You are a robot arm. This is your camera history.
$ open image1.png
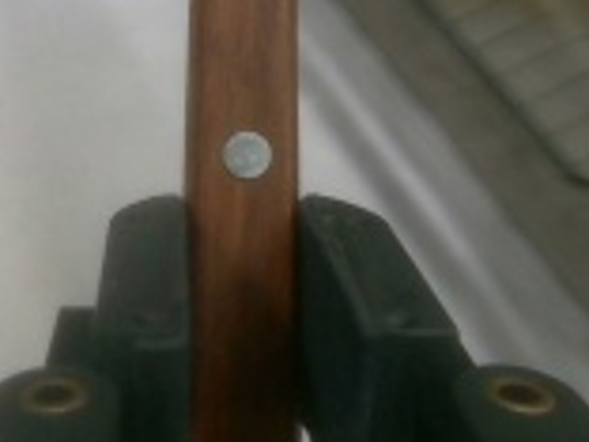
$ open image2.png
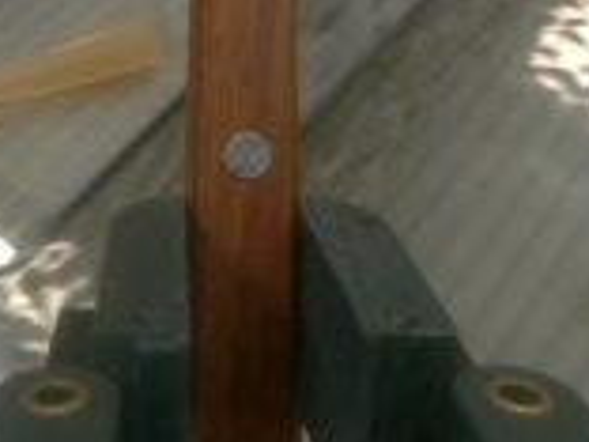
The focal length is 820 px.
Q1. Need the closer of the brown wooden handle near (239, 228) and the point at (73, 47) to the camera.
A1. the brown wooden handle near (239, 228)

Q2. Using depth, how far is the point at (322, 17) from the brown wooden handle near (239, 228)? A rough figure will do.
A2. about 6 inches

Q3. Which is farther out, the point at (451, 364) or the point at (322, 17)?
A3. the point at (322, 17)

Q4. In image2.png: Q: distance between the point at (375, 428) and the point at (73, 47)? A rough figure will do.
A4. about 9 inches

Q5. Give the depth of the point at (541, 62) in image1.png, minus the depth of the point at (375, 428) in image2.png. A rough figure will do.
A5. 6 inches

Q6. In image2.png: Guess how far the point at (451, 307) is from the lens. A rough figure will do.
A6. about 10 inches

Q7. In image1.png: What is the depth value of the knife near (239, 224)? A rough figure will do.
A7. about 4 inches

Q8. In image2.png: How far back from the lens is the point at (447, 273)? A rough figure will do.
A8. about 10 inches

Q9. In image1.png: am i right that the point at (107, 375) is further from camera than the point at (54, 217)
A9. no

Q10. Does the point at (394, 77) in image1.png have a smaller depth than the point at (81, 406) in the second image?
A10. no

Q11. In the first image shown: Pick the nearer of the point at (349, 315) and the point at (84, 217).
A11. the point at (349, 315)

